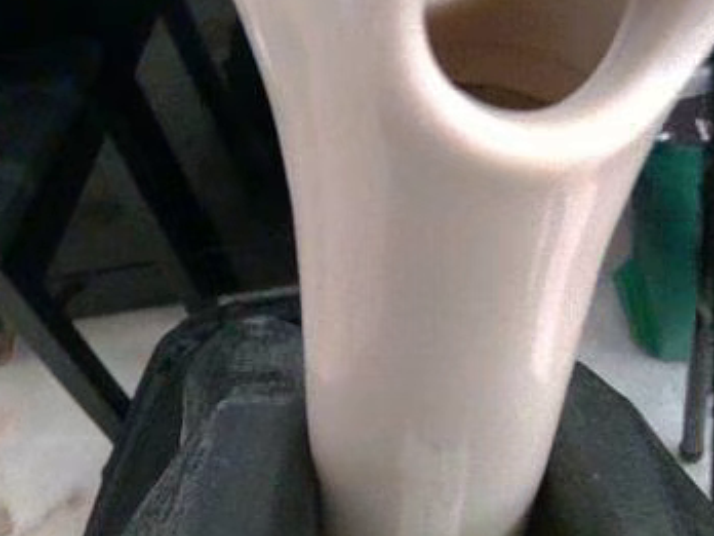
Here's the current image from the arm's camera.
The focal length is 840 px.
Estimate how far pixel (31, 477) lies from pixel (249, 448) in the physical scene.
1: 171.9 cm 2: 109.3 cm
2
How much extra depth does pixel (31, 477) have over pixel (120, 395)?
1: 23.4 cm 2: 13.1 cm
1
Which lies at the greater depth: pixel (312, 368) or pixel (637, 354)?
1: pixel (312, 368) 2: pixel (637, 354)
2
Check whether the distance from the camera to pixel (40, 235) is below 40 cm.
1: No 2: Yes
1
